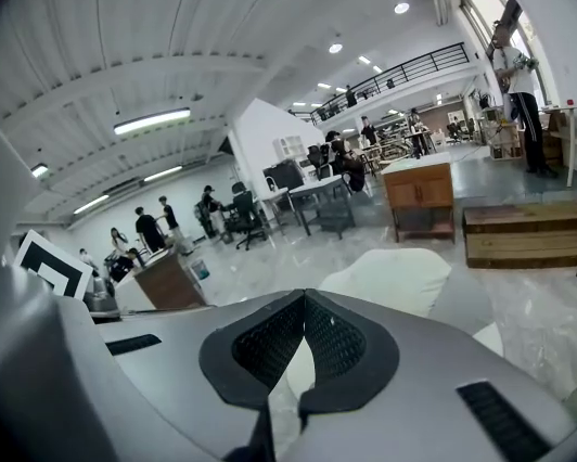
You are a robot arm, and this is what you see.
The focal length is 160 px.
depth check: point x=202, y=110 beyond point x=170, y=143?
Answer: No.
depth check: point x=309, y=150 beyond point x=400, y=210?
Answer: Yes.
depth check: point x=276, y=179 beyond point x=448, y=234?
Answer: Yes.
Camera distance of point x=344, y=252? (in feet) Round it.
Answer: 6 ft.
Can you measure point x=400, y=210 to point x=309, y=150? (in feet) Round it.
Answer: 8 ft.
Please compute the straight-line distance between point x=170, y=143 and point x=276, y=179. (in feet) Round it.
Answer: 9 ft.
